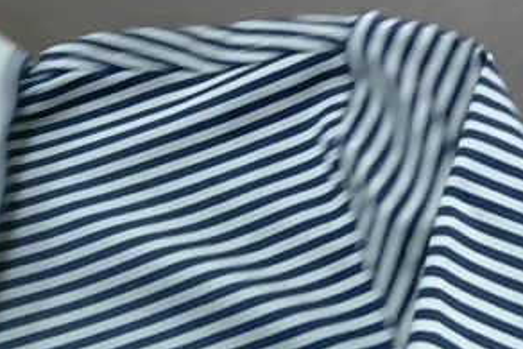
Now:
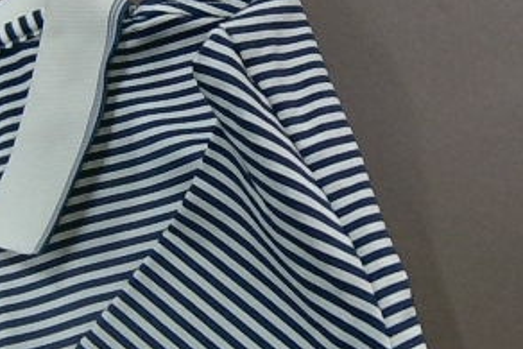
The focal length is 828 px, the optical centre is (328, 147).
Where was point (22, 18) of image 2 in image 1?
out of view
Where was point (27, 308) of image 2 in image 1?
out of view
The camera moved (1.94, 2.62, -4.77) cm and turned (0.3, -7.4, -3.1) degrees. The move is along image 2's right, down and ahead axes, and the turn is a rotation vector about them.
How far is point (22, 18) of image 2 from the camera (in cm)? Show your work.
Same point in image 1: out of view, so can't triangulate
Estimated depth ≈ 35.4 cm
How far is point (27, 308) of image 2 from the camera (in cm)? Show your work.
Same point in image 1: out of view, so can't triangulate
Estimated depth ≈ 32.3 cm
